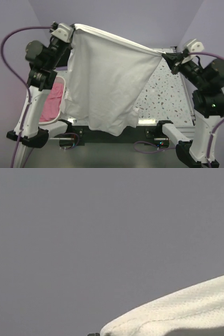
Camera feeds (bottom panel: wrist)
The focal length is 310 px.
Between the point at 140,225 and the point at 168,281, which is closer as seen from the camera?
the point at 140,225

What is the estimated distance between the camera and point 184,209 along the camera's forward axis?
24.73 inches

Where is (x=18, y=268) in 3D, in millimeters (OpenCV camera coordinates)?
(-166, 30, 551)

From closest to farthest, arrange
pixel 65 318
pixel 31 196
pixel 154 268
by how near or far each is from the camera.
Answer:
pixel 31 196, pixel 65 318, pixel 154 268

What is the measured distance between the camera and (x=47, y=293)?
0.57 meters

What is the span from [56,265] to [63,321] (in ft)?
0.36

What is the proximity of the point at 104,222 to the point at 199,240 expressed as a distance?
0.701 feet

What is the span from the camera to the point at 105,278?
1.960ft

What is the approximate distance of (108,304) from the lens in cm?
61.1

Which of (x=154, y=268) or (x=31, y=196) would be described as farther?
(x=154, y=268)

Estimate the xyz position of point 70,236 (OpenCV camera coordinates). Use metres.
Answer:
(-0.075, -0.027, 0.566)

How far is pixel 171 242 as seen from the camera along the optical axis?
0.63 meters

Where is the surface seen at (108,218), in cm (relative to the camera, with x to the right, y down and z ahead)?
(-0.6, -6.0, 58.1)

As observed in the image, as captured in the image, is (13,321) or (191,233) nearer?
(13,321)

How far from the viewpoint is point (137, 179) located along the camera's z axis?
587 mm

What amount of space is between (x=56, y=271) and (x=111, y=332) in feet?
1.46

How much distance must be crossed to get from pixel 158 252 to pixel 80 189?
198mm

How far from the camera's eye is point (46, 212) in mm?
554

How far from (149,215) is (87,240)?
0.13 metres

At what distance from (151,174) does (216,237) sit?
7.99 inches

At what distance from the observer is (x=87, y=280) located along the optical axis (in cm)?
58.7

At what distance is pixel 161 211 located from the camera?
0.61 meters

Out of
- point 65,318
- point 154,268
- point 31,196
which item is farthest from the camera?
point 154,268
